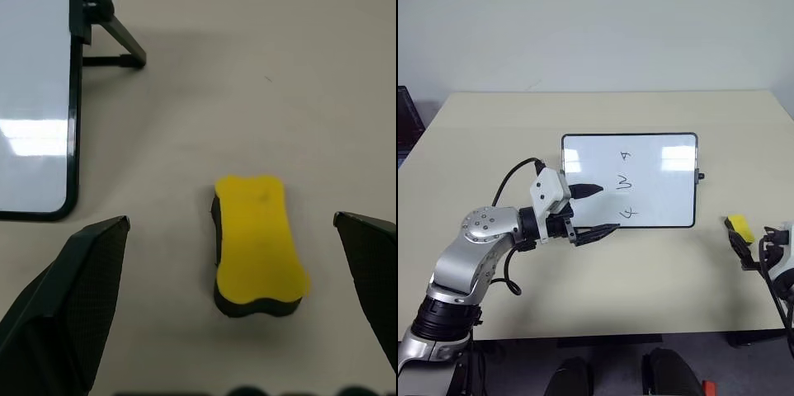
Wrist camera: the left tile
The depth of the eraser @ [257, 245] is 15.2 cm.
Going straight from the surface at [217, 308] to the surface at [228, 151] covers 9.4 cm.
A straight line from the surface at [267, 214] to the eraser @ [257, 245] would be 1.8 cm long.
